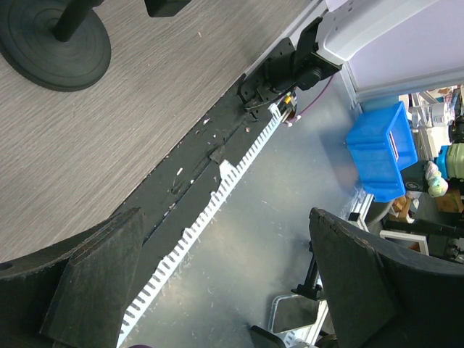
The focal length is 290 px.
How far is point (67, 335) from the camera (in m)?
0.079
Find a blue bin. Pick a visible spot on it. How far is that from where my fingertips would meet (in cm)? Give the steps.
Where the fingertips would meet: pixel (226, 210), depth ≈ 14.9 cm
Blue bin: pixel (379, 141), depth ≈ 70.1 cm
Ahead = object depth − fingertip depth = 70.1 − 14.9 = 55.2 cm
Right of the fingertips ≈ 36.7 cm
Down from the fingertips ≈ -10.4 cm
Total distance = √(ahead² + right² + down²) = √(55.2² + 36.7² + (-10.4)²) = 67.1 cm
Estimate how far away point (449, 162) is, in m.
3.935
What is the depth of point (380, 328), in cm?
8.1
